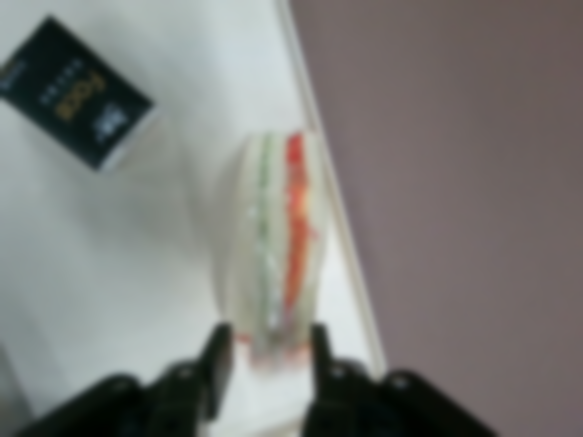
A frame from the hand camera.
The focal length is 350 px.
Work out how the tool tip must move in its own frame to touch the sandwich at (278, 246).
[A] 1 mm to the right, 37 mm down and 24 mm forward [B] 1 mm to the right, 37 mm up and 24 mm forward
B
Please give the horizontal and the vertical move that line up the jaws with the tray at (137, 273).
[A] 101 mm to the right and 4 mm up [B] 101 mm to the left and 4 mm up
B
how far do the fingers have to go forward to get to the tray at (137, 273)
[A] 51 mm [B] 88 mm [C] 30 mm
B
